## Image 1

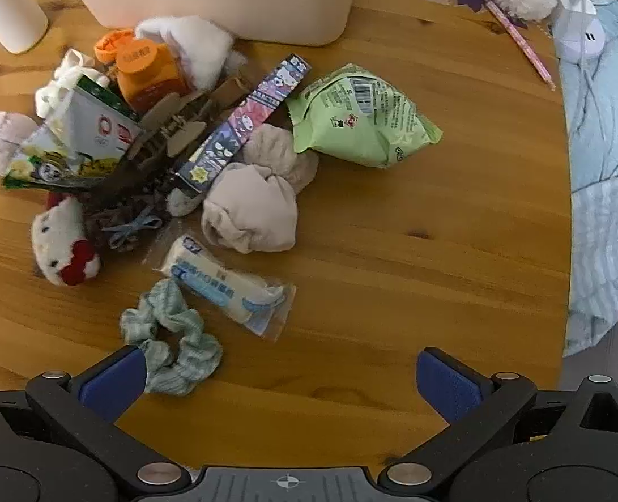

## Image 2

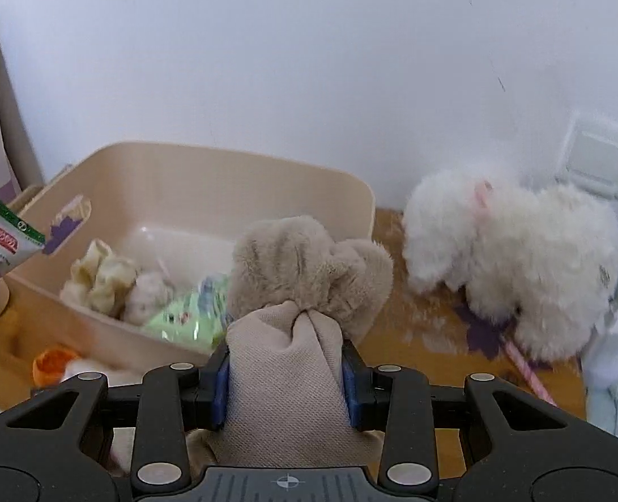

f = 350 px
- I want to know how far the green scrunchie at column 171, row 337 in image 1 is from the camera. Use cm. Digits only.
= 29.1
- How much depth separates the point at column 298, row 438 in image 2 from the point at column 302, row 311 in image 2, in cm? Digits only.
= 3.0
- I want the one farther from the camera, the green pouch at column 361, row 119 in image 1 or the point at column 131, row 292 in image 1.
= point at column 131, row 292 in image 1
